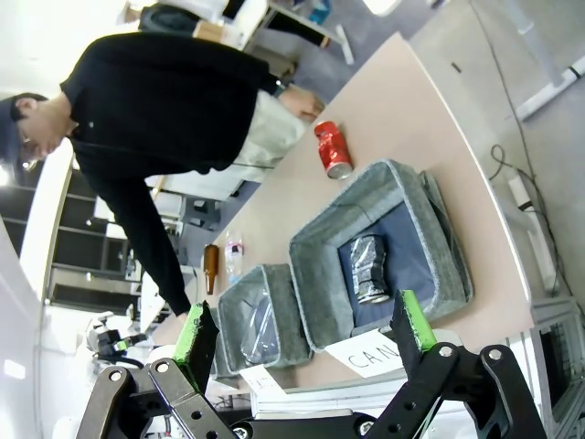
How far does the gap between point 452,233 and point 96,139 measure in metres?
0.841

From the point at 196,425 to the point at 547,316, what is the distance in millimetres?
696

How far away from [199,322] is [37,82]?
507.3cm

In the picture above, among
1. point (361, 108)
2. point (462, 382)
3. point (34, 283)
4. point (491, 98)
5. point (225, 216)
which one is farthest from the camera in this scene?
point (34, 283)

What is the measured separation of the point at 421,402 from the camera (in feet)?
0.254

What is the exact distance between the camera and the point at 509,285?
353 millimetres

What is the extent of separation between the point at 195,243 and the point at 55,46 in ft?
10.817

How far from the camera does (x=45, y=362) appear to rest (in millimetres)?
4013

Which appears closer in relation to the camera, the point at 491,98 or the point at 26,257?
the point at 491,98

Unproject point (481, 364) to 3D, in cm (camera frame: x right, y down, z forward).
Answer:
(6.0, 4.4, 8.8)

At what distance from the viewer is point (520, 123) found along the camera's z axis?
3.510 feet

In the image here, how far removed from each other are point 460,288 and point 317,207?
16.25 inches

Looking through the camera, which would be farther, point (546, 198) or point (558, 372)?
point (546, 198)

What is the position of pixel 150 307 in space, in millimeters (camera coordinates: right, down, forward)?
(-1117, 648, 2407)

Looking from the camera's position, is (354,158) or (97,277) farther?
(97,277)

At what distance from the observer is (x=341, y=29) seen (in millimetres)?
2268

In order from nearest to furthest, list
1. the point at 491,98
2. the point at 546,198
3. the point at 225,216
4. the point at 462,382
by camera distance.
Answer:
the point at 462,382 < the point at 546,198 < the point at 491,98 < the point at 225,216

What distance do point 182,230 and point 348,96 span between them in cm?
461.7

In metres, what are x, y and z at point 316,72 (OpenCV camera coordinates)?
(0.193, -1.229, 2.504)

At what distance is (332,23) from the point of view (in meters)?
2.410

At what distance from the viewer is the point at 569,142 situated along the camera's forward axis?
88.7cm

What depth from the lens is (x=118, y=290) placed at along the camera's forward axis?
18.699ft

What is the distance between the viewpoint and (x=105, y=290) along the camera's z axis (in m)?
5.551
